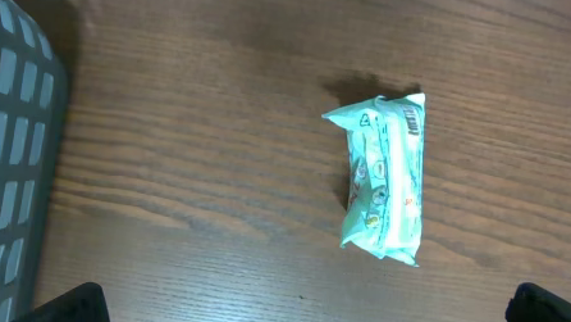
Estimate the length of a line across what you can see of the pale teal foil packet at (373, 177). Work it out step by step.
Actual span ≈ 10.6 cm
Endpoints: (373, 99), (373, 254)
Span in pixels = 254 − 99 = 155 px
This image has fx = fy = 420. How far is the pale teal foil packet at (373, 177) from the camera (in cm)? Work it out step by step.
Distance = focal length × actual span ÷ span in pixels = 420 × 10.6 ÷ 155 = 28.7 cm
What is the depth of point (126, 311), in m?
0.31
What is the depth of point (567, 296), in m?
0.33
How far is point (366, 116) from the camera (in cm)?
28.3
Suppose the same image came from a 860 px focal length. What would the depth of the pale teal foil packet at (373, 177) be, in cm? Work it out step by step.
Distance = focal length × actual span ÷ span in pixels = 860 × 10.6 ÷ 155 = 58.8 cm
